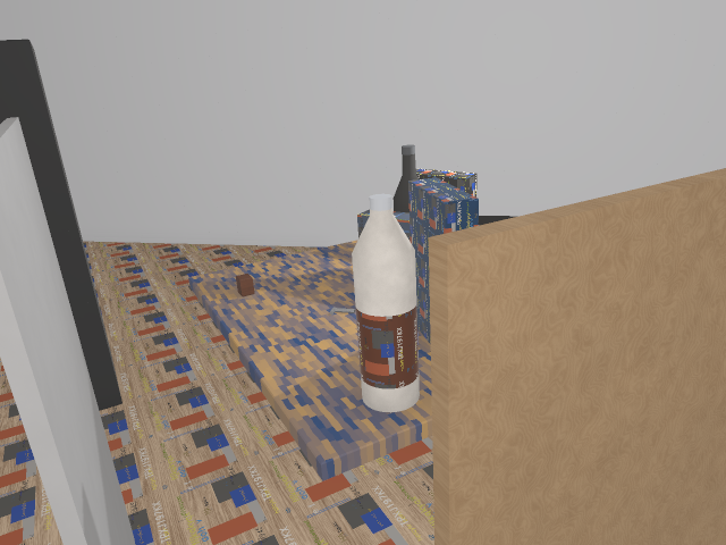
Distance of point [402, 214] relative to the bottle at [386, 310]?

0.504 metres

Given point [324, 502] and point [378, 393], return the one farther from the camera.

point [324, 502]

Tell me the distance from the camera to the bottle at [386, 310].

0.749 metres

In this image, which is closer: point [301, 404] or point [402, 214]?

point [301, 404]

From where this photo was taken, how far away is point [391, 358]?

0.776 metres

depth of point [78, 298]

1.992 metres

